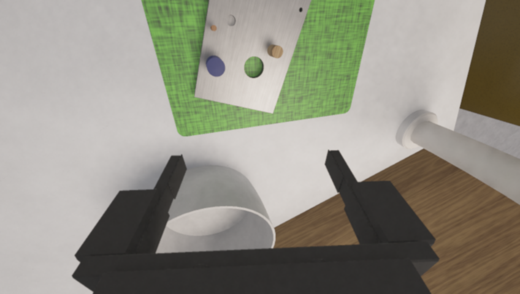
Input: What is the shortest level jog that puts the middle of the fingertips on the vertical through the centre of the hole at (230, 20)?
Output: 7.7 cm
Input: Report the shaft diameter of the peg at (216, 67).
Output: 2.2 cm
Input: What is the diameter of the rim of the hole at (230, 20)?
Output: 1.2 cm
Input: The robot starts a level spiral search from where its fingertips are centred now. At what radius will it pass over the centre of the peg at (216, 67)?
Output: 2.5 cm
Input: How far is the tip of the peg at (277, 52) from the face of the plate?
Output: 2.1 cm
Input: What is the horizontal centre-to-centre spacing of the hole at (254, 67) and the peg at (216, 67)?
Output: 5.4 cm
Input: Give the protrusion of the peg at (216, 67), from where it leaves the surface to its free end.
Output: 2.3 cm
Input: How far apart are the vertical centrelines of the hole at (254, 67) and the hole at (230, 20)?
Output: 6.2 cm
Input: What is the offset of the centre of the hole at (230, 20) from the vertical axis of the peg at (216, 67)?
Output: 5.5 cm
